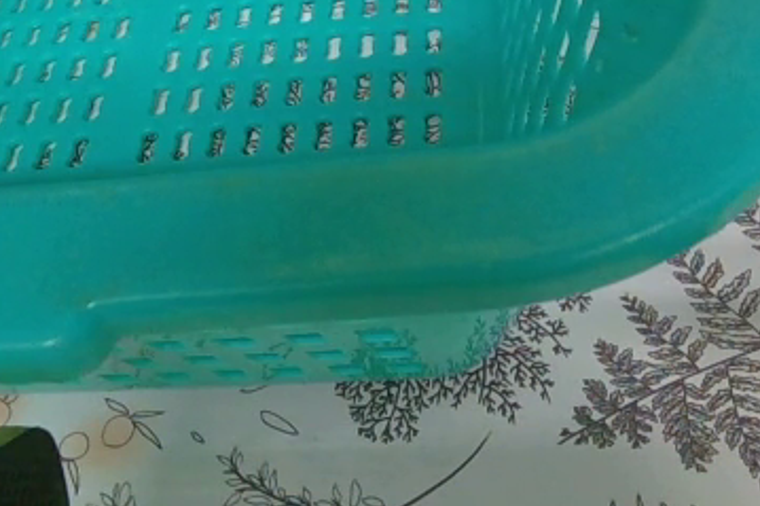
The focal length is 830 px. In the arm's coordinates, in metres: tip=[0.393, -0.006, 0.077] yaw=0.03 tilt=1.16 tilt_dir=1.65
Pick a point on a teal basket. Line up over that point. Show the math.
Teal basket: pixel (252, 13)
Where the gripper would land: (461, 459)
Gap right in the picture ≈ -0.063 m
Gap up in the picture ≈ 0.148 m
Picture right, in the arm's axes = (cos(yaw), sin(yaw)) = (cos(0.03), sin(0.03)) = (1.000, 0.030)
Picture up, in the arm's axes = (-sin(yaw), cos(yaw)) = (-0.030, 1.000)
Move = gap right × picture right + gap up × picture up = -0.063 × (1.000, 0.030) + 0.148 × (-0.030, 1.000) = (-0.067, 0.146) m
Target = tip + move = (0.393, -0.006) + (-0.067, 0.146) = (0.326, 0.140) m
Distance to move = √((-0.067)² + 0.146²) = 0.161 m
Lined up to begin with (within 0.02 m)? 0.161 ≥ 0.02, so no
